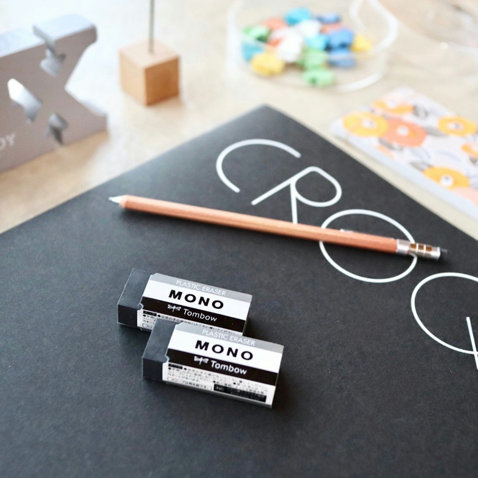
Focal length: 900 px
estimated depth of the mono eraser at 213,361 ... 29 centimeters
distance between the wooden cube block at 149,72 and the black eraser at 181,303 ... 13 centimeters
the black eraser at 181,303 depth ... 31 centimeters
